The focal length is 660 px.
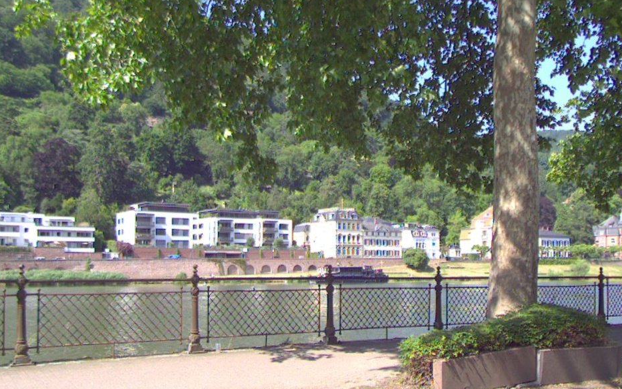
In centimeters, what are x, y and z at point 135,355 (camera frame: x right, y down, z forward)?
(-244, 216, 891)

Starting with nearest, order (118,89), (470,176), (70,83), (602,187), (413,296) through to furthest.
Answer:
(118,89) → (70,83) → (413,296) → (470,176) → (602,187)

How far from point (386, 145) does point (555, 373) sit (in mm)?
10698

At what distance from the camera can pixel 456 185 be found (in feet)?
56.3

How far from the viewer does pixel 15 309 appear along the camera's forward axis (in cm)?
857

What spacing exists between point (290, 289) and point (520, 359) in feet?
13.9

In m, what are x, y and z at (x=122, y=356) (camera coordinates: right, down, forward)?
(-2.63, 2.17, 8.93)

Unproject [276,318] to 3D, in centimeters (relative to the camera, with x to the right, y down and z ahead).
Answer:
(-59, 203, 1101)

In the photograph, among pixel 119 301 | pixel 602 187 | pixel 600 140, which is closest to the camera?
pixel 119 301

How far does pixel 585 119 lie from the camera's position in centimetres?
2294

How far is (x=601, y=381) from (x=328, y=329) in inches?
177

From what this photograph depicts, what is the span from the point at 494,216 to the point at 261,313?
3937 mm

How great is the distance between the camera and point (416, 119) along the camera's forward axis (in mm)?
17600

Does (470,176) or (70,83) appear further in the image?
(470,176)

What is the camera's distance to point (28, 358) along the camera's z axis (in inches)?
334

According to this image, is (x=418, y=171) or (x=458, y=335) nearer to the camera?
(x=458, y=335)

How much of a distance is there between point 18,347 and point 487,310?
636 cm

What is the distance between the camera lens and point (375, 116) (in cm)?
1669

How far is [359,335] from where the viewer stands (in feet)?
38.7

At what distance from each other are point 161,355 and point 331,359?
2.44 meters

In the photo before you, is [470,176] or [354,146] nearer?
[470,176]

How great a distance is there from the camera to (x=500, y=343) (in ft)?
24.9

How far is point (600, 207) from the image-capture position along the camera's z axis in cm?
2357
